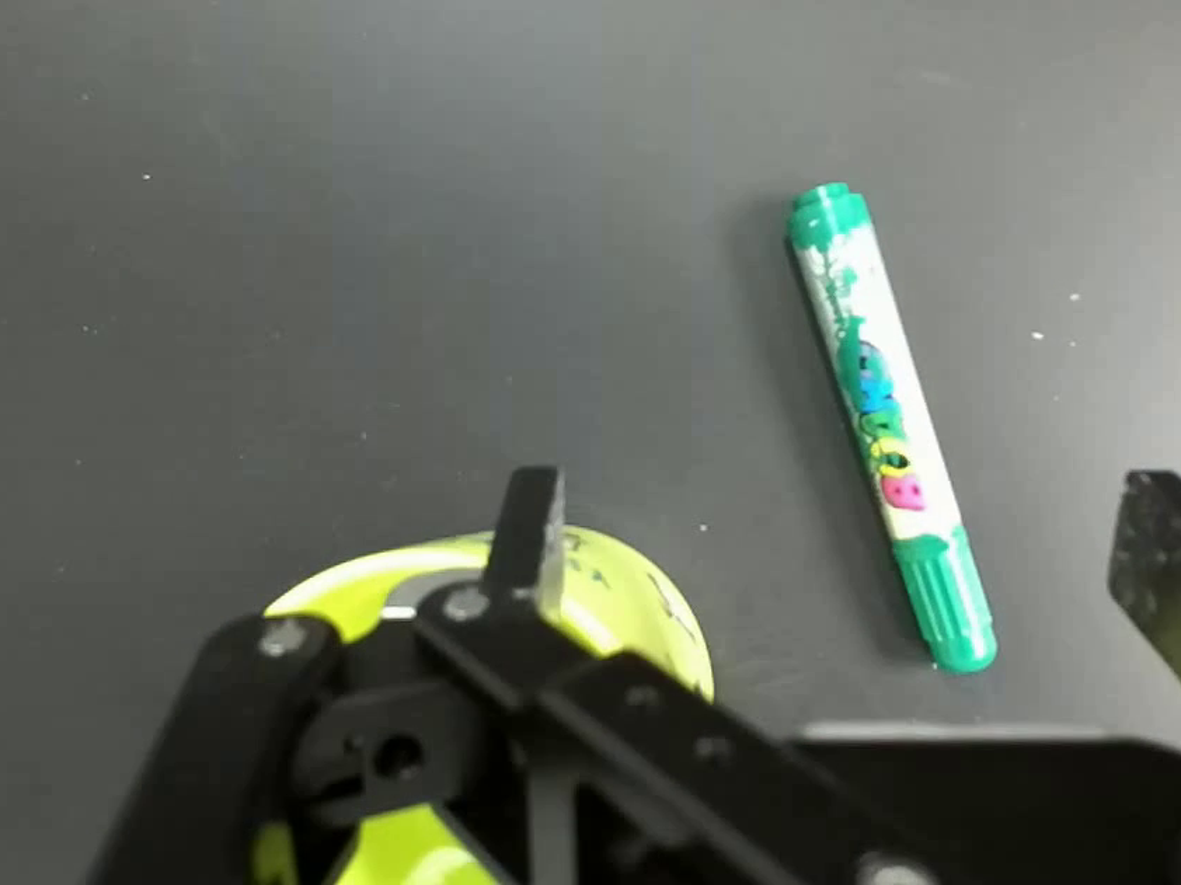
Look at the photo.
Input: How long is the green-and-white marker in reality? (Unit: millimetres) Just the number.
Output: 121
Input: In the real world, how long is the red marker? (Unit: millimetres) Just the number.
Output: no red marker visible
